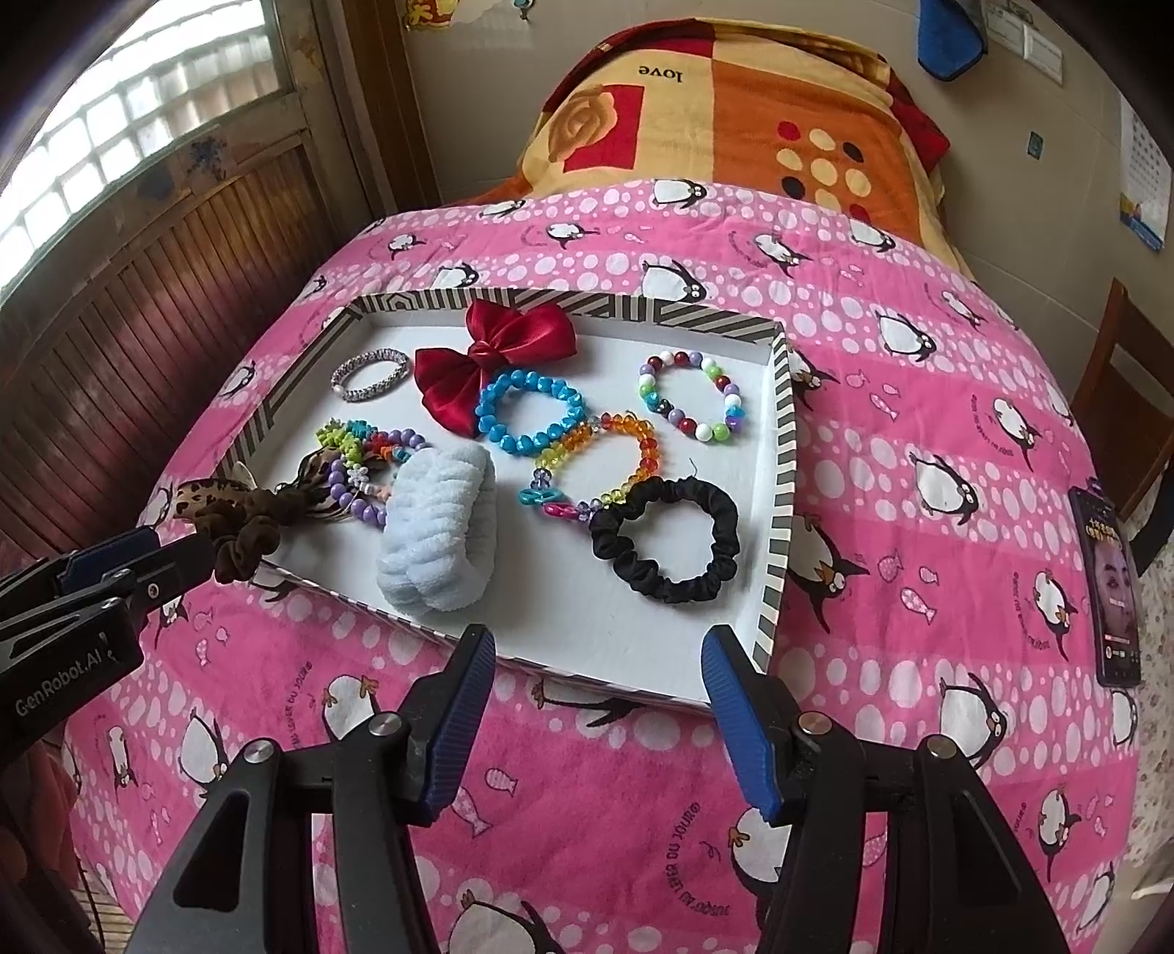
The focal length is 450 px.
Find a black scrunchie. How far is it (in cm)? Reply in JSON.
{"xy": [642, 574], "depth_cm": 19.4}
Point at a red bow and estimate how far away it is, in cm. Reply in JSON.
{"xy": [507, 339], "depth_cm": 27.3}
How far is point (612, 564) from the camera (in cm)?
20.9
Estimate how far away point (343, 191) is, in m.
0.50
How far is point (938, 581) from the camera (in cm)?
18.9
